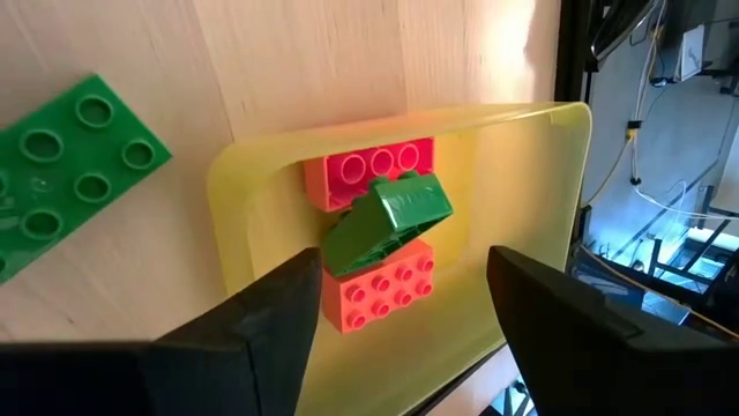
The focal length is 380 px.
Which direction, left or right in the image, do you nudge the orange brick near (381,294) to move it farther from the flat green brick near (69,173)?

right

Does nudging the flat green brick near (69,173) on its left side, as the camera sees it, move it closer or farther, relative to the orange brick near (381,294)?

closer

